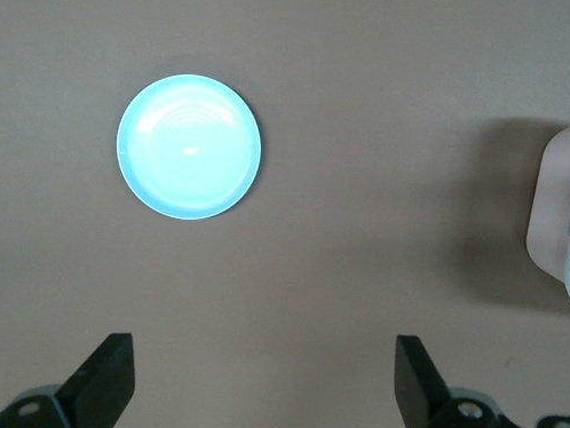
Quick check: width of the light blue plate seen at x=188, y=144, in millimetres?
about 185 mm
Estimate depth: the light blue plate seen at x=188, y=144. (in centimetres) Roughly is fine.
about 58 cm
